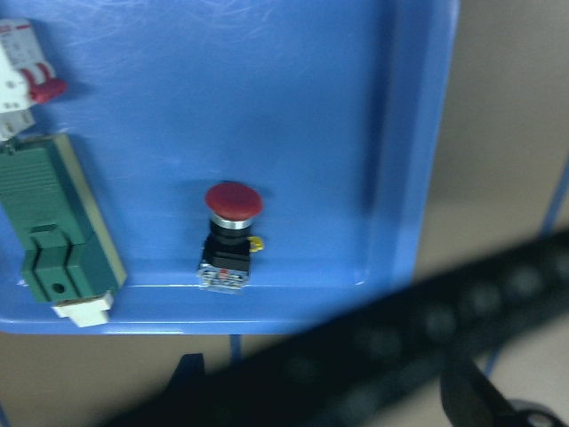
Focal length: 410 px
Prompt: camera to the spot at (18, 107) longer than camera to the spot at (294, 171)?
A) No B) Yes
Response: A

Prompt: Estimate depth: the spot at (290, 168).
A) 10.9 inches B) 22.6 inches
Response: A

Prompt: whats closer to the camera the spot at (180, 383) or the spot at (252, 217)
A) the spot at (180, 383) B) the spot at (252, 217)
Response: A

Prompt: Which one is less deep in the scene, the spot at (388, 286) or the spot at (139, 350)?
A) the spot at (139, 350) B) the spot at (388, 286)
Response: B

